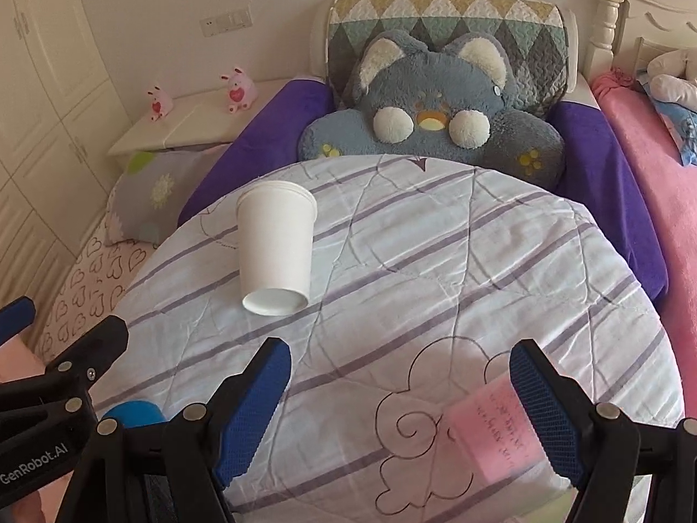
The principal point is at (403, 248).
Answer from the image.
Q: Give the 3D coordinates of the grey plush bear relative to the camera origin, in centimetres, with the axis convention x right, y down, z forward.
A: (5.3, -35.9, 72.7)
Q: Roughly where is the white paper cup relative to the camera, in centimetres? Use x right, y down, z forward for the axes and give x, y, z.
A: (-9.6, -3.4, 25.1)
